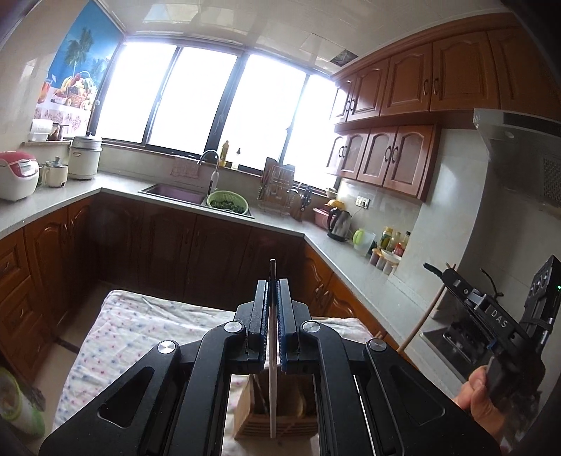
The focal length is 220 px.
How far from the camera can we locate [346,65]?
4.643ft

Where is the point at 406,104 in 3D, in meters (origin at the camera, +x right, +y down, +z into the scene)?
(0.748, -0.689, 0.862)

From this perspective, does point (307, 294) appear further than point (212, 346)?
Yes

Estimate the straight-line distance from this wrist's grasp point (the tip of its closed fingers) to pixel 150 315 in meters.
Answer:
0.458

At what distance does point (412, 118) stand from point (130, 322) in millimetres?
1452

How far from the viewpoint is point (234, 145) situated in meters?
1.766

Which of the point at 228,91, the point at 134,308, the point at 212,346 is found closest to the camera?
the point at 212,346

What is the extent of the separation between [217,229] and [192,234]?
0.169 meters

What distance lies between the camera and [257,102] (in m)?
1.811

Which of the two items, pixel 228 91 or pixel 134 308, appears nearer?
pixel 134 308

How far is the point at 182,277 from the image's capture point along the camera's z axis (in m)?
1.393

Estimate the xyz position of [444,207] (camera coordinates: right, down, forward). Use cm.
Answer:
(81.7, -10.8, 77.0)

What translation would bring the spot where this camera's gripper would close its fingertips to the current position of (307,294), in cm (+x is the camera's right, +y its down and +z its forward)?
(22.2, 34.2, 109.9)

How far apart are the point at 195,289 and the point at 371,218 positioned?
144.9 cm

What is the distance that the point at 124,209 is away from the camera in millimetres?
1153

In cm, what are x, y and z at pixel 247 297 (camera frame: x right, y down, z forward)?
(-16.6, 49.4, 153.4)

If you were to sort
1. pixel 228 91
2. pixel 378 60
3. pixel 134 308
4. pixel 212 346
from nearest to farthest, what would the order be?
pixel 212 346, pixel 134 308, pixel 378 60, pixel 228 91

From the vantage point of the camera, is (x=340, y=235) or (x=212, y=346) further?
(x=340, y=235)

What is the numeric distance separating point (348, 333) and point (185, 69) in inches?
92.54

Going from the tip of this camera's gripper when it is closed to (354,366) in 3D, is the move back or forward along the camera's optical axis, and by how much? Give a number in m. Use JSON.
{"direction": "back", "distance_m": 0.066}

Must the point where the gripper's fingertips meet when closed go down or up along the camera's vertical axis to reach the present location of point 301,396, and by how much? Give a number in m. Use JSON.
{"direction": "down", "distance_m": 0.192}

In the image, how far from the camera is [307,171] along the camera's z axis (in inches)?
82.39

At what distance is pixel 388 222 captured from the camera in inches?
55.30

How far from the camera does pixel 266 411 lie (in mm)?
215

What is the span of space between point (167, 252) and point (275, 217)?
0.836m

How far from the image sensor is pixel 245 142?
1901 mm

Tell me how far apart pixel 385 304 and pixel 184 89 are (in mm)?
2247
